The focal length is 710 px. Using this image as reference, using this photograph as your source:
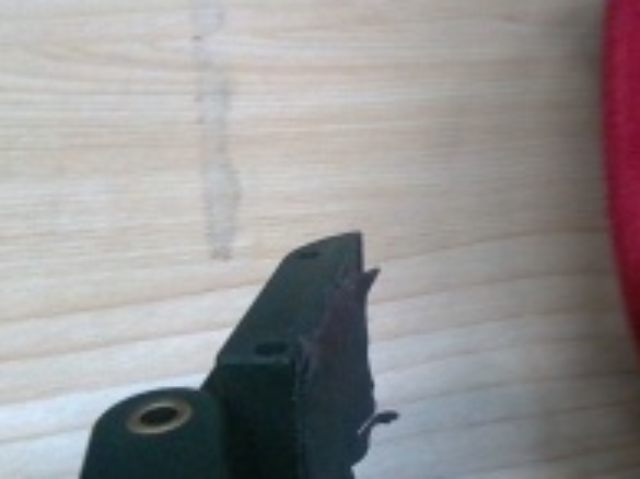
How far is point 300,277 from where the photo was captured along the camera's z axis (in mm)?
93

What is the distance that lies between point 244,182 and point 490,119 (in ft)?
0.239

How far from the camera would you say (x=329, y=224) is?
0.183m

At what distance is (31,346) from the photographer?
164 millimetres

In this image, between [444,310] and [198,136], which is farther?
[198,136]

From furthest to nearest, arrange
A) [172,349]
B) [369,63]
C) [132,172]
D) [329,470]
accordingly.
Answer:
[369,63] → [132,172] → [172,349] → [329,470]

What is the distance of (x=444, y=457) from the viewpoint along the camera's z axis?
0.141m

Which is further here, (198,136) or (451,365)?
(198,136)

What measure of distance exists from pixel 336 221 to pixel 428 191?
0.086 ft

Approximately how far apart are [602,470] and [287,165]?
0.367 feet

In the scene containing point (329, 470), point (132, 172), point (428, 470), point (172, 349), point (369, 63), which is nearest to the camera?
point (329, 470)

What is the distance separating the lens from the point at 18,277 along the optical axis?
177 mm

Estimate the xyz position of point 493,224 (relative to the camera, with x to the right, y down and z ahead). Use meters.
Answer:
(0.045, -0.004, 0.180)

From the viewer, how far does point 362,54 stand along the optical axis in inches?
9.02

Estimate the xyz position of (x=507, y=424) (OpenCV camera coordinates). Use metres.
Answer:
(0.039, 0.039, 0.144)

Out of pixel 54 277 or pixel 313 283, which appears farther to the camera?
pixel 54 277

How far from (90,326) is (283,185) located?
5.8 centimetres

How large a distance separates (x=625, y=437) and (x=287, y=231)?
9.4 cm

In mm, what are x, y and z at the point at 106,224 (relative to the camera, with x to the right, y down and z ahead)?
(-51, -3, 187)

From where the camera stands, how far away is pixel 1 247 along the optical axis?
183mm

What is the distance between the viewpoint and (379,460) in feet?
0.463

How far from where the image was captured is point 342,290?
0.292 ft

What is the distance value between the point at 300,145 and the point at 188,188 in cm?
3.2
